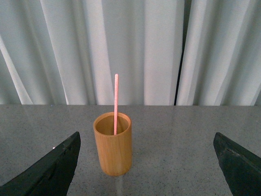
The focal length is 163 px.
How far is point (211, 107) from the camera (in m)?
0.632
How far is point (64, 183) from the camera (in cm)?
8.2
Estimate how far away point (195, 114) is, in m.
0.593
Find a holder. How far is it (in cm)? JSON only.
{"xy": [113, 149], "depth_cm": 32.9}
